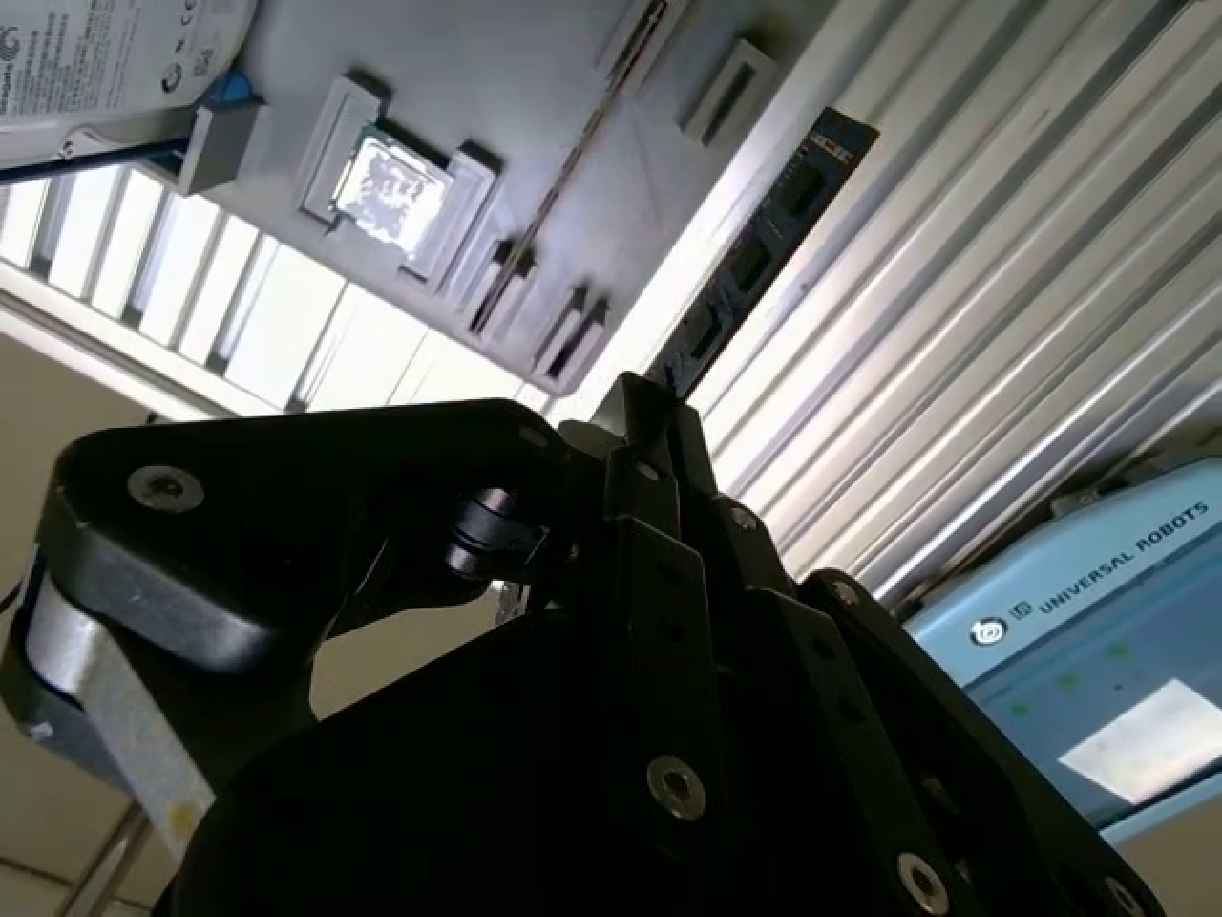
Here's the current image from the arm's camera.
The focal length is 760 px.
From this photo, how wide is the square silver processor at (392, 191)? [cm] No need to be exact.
4
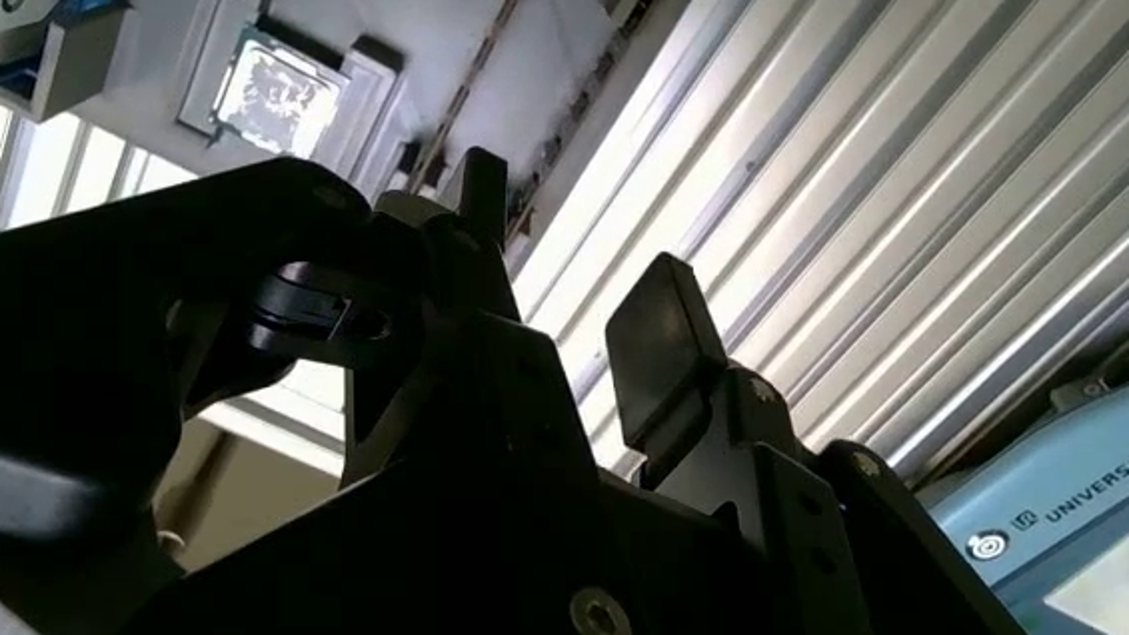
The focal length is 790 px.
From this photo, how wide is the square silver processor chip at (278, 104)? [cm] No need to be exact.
4
